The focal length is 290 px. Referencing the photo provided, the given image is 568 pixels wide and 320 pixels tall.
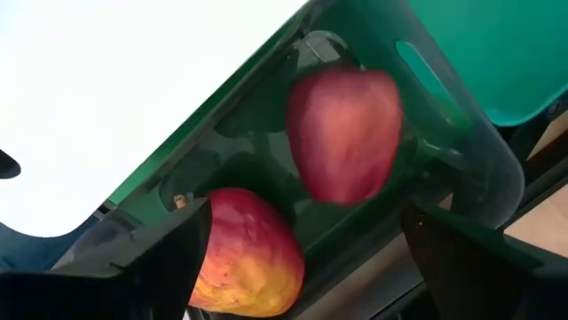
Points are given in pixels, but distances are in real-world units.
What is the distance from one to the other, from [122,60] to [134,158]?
53 millimetres

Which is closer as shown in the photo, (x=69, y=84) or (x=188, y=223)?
(x=188, y=223)

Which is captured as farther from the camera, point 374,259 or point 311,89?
point 374,259

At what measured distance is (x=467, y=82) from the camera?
20.6 cm

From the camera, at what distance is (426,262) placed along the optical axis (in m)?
0.091

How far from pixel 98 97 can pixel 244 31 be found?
0.288 ft

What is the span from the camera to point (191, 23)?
0.152 meters

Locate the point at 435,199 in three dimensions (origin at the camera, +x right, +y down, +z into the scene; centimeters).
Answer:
(10.2, 2.7, 19.1)

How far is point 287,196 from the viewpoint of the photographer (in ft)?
0.740

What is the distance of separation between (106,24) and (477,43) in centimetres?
23.2

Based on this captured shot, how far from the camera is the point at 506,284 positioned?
6.3 cm

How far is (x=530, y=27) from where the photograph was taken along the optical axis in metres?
0.194

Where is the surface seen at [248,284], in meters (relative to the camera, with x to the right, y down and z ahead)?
(-0.021, 0.078, 0.179)

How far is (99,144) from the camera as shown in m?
0.159

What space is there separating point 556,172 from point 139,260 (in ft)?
0.933

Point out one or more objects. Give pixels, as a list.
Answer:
- dark translucent basket (461, 178)

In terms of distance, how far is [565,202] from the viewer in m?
0.240

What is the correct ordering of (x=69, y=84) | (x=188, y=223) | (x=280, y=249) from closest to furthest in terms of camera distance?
1. (x=188, y=223)
2. (x=69, y=84)
3. (x=280, y=249)
